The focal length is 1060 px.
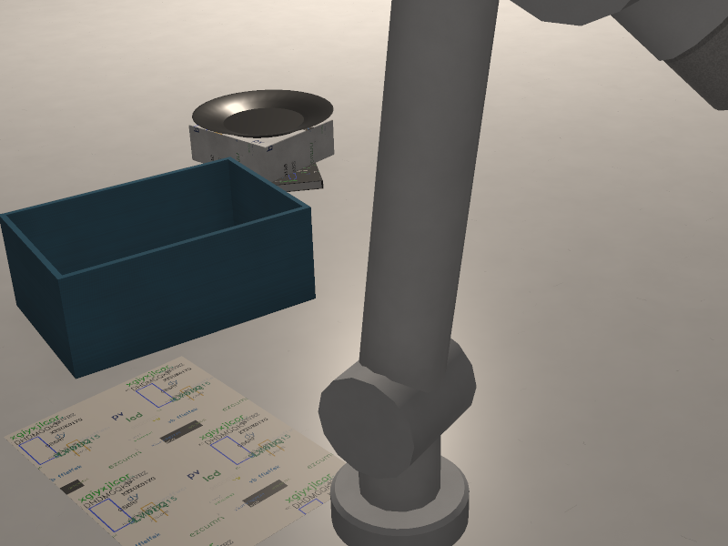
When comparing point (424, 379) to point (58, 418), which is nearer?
point (424, 379)

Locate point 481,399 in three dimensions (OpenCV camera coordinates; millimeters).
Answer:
(120, 128, 1081)

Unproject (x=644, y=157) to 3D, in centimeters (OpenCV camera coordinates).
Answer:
(43.7, -17.9, 165.5)

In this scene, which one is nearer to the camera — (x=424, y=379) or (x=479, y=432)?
(x=424, y=379)

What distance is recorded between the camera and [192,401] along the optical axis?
1.089 meters

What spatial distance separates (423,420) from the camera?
32.18 inches

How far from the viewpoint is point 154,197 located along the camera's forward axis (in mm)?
1324

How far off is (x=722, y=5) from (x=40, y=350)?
89.5 cm

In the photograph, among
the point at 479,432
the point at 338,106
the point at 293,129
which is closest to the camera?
the point at 479,432

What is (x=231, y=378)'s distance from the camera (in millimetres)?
1127

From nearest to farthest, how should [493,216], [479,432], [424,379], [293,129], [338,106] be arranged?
[424,379]
[479,432]
[493,216]
[293,129]
[338,106]

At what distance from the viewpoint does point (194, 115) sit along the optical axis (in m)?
1.613

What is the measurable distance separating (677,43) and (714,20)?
0.82 inches

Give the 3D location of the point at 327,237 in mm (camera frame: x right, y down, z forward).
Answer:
(-49, -47, 1427)

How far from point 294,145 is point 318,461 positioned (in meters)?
0.697

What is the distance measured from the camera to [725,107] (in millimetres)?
532

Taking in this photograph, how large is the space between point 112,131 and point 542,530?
3.882 feet

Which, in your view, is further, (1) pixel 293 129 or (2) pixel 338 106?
(2) pixel 338 106

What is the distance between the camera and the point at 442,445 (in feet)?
3.326

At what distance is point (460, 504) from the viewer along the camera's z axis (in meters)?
0.885

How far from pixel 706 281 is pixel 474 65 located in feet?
2.319

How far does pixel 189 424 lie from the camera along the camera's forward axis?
1.054 metres

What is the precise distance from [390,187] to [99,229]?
0.655m
